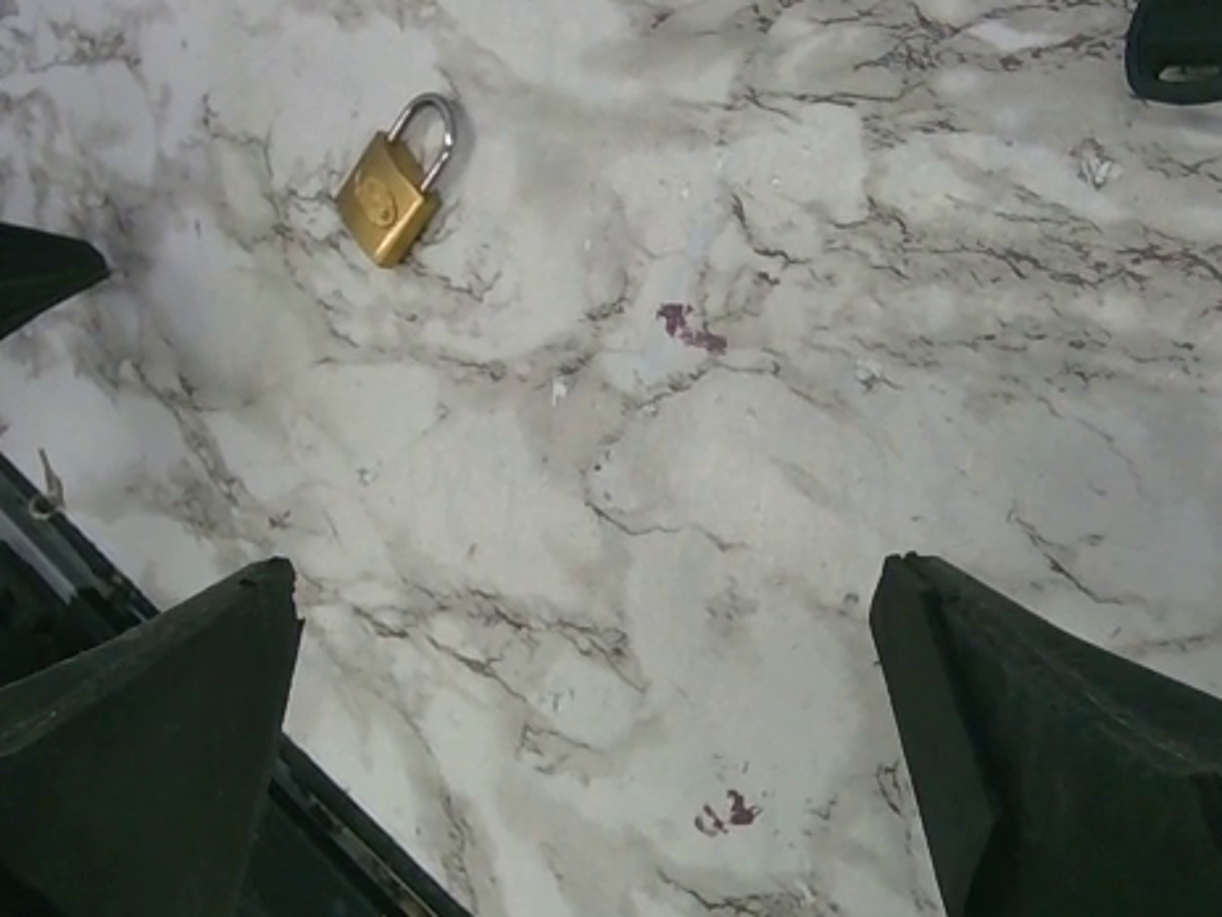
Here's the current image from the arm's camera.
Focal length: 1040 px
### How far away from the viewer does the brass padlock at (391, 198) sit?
The depth is 347 mm.

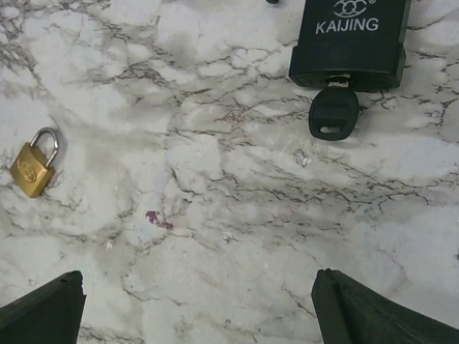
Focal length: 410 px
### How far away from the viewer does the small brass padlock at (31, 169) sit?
The depth is 333 mm.

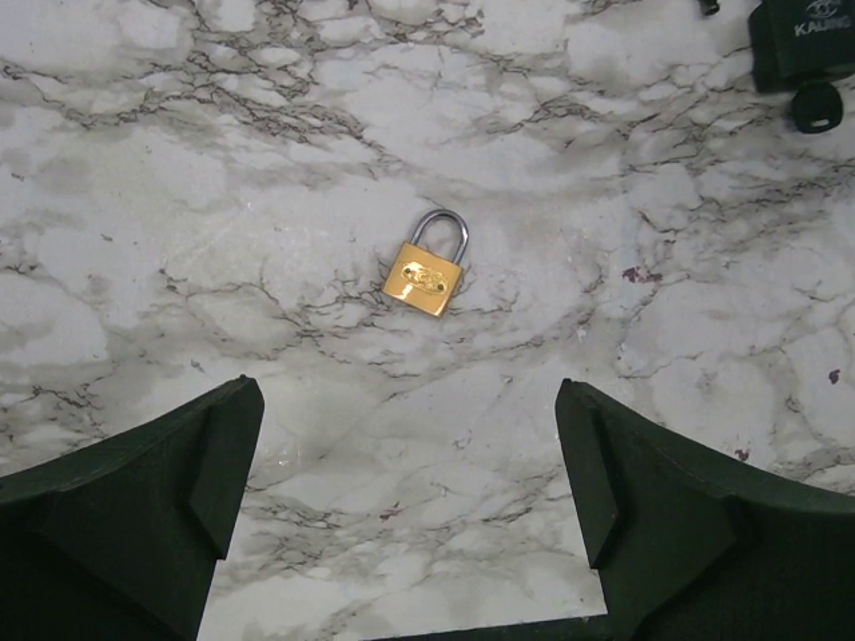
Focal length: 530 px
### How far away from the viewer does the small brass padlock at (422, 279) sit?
The depth is 288 mm.

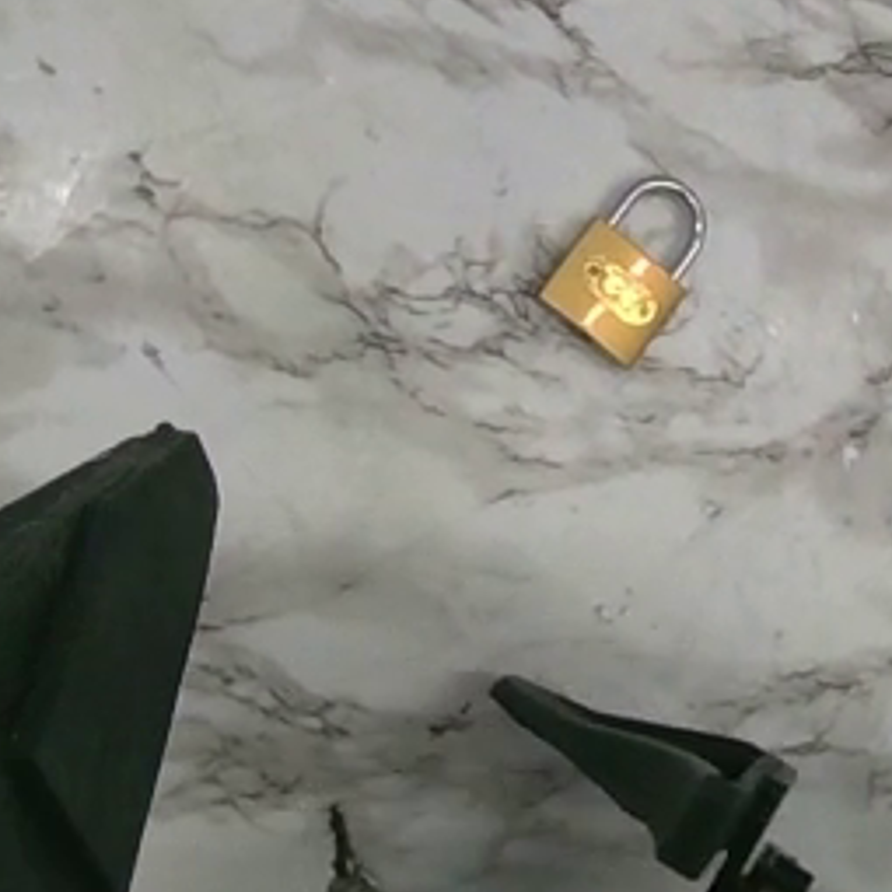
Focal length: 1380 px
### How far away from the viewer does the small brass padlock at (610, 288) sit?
The depth is 413 mm.

